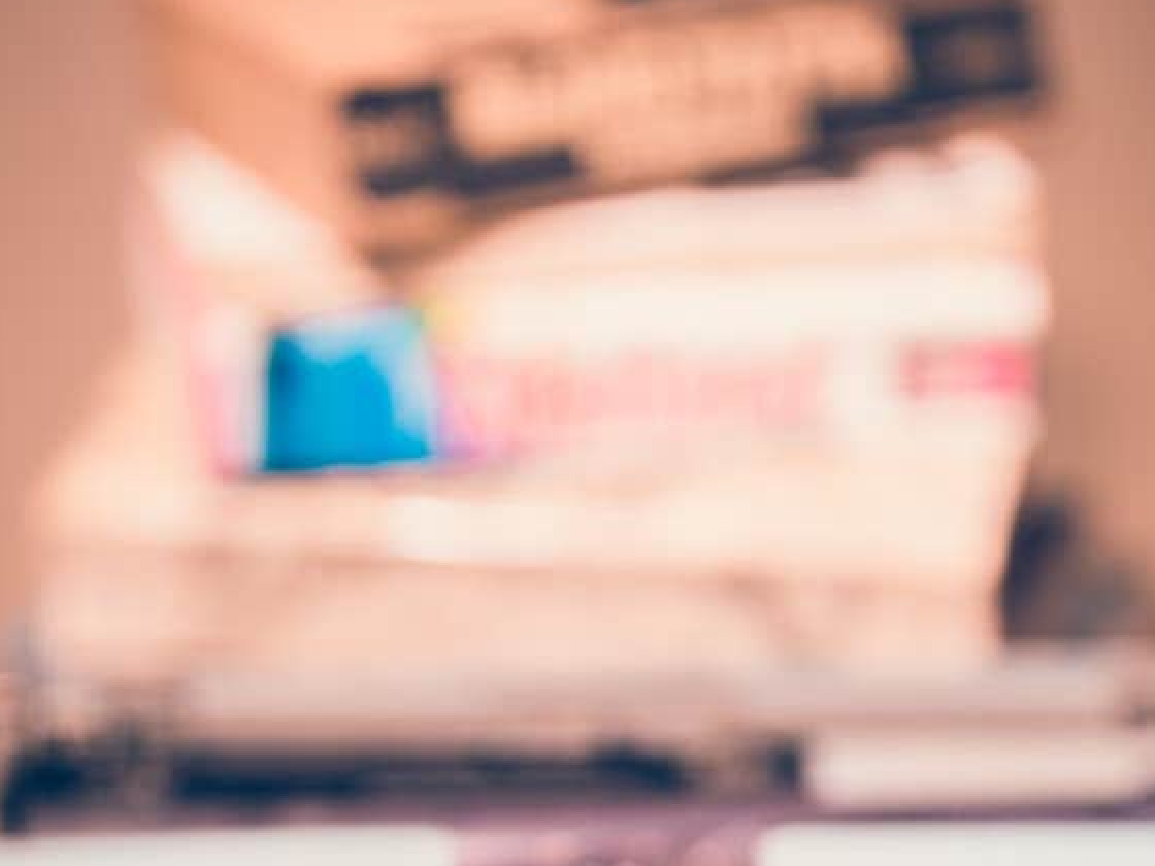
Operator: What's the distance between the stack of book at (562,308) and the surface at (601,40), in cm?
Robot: 6 cm
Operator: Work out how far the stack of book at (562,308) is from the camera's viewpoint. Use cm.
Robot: 73 cm
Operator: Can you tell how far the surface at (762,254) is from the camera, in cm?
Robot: 73 cm
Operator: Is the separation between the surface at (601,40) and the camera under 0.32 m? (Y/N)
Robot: N
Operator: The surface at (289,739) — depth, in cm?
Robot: 66 cm
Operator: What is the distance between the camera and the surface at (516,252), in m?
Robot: 0.73 m
